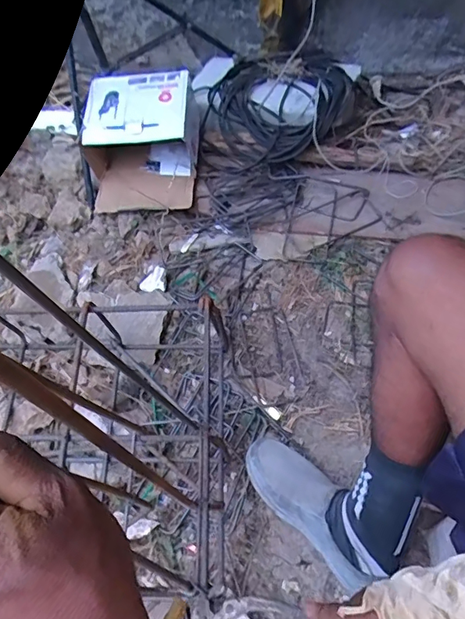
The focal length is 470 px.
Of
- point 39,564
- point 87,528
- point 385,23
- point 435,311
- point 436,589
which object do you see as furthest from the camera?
point 385,23

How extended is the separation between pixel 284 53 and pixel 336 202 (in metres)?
0.43

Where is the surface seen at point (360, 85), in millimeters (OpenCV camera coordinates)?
(310, -546, 1130)

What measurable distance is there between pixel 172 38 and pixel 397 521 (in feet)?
3.85

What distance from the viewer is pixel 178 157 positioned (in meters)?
1.02

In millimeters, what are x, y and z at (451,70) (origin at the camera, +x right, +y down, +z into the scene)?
(531, -581, 1129)

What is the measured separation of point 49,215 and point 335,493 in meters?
0.81

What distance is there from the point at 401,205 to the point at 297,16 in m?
0.53

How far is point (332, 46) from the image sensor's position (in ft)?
3.71

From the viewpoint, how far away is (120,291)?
0.92 meters

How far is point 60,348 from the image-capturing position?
866mm

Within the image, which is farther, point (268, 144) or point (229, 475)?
point (268, 144)

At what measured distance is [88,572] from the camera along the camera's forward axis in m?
0.19

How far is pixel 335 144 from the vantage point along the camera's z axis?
102.0cm

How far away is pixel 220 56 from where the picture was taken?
3.932 ft

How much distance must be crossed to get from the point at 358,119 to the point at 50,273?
0.78 m

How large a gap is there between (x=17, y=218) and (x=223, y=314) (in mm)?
511

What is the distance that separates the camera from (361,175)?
1011 mm

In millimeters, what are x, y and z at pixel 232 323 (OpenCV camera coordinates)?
(1, 27, 894)

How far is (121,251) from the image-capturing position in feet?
3.22

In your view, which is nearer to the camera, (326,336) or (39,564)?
(39,564)

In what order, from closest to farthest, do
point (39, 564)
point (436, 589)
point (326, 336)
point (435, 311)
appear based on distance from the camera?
point (39, 564)
point (436, 589)
point (435, 311)
point (326, 336)
